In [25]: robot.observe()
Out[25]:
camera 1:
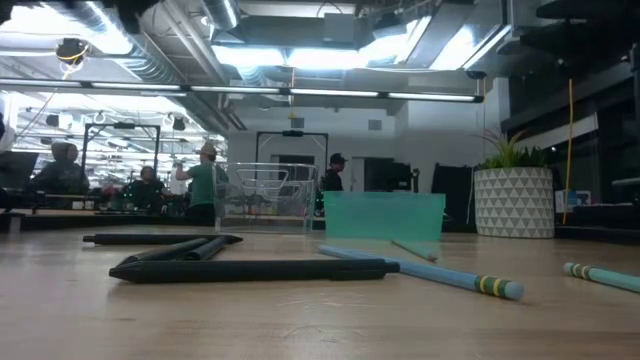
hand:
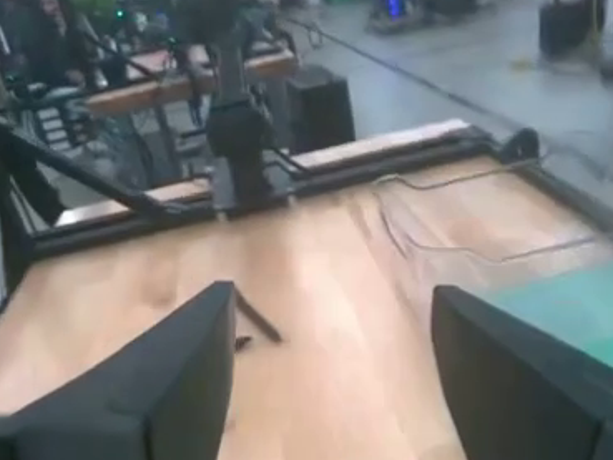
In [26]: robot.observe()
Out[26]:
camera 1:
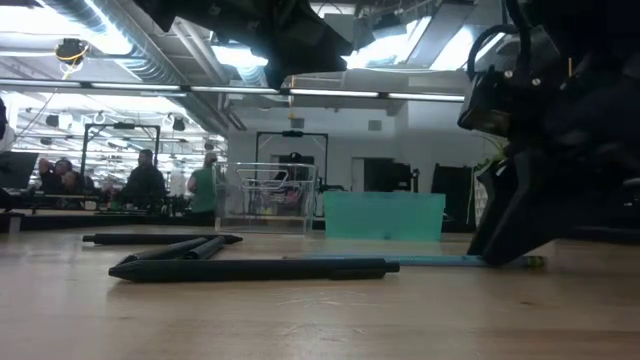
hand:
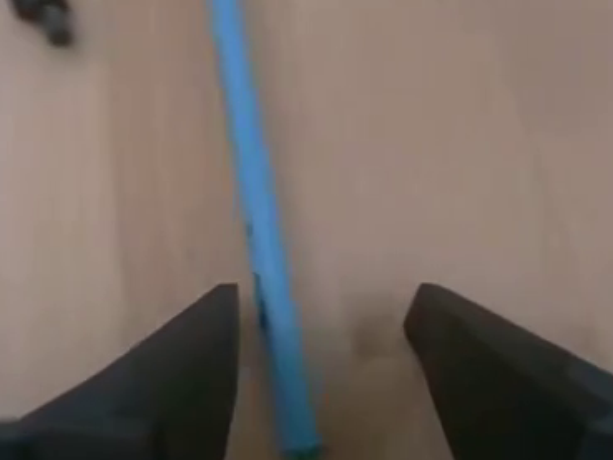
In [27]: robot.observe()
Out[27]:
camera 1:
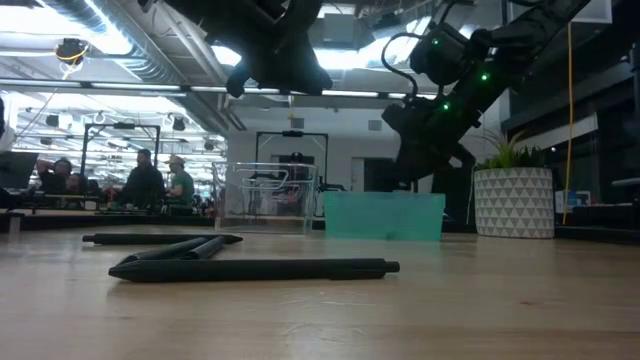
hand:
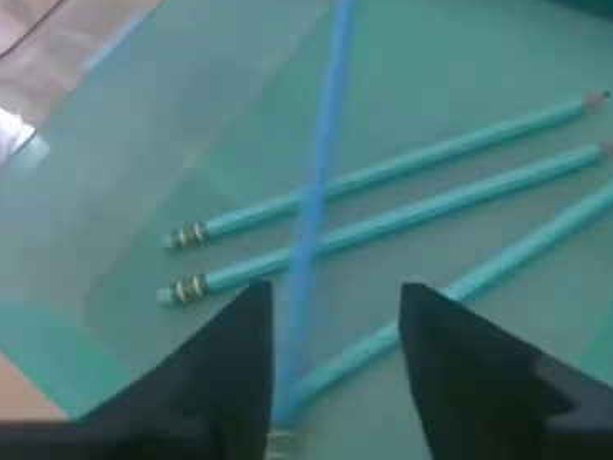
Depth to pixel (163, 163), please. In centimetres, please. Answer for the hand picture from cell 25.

Seen from the camera, pixel (163, 163) lies at a depth of 212 centimeters.

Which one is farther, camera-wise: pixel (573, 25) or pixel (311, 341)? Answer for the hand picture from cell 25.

Between pixel (573, 25) and pixel (311, 341), the object deeper in the scene is pixel (573, 25).

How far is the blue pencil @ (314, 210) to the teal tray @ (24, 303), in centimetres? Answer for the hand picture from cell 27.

The distance separating the blue pencil @ (314, 210) and the teal tray @ (24, 303) is roughly 13 centimeters.

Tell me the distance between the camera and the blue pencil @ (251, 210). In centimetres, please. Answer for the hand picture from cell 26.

The blue pencil @ (251, 210) lies at roughly 10 centimeters from the camera.

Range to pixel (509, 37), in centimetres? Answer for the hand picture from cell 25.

Pixel (509, 37) lies at roughly 479 centimeters from the camera.

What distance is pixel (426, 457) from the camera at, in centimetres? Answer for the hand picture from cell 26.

The camera sees pixel (426, 457) at a depth of 9 centimeters.

